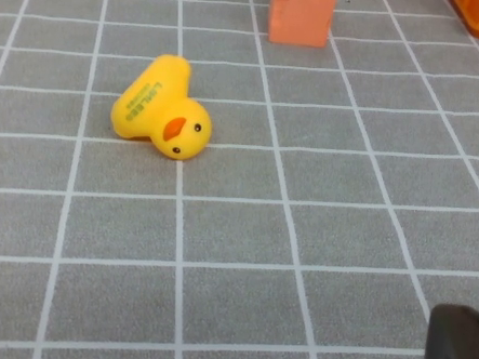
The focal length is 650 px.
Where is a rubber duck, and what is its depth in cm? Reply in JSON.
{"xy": [161, 110], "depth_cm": 32.5}
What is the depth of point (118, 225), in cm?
30.0
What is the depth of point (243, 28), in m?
0.458
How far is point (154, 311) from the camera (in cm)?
26.5
